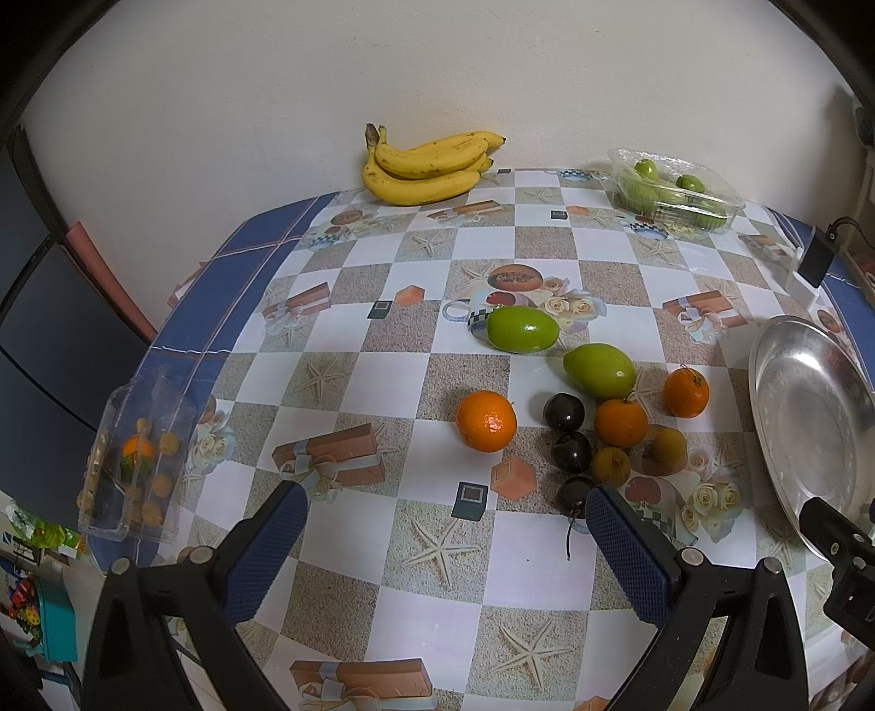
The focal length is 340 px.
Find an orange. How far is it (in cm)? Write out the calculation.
Position in the image: (484, 415)
Edges: (474, 391), (498, 449)
Apparent size = sqrt((498 - 474)^2 + (449 - 391)^2) = 63 px
Physical size: about 3.9 cm
Depth = focal length * physical size / apparent size = 340 * 3.9 / 63 = 21.0 cm
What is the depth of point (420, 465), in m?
0.231
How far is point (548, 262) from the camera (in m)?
0.316
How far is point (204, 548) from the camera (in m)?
0.063
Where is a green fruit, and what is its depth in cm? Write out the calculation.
Position in the image: (514, 329)
Edges: (486, 329), (559, 329)
Apparent size = 559 - 486 = 73 px
Physical size: about 5.7 cm
Depth = focal length * physical size / apparent size = 340 * 5.7 / 73 = 26.5 cm
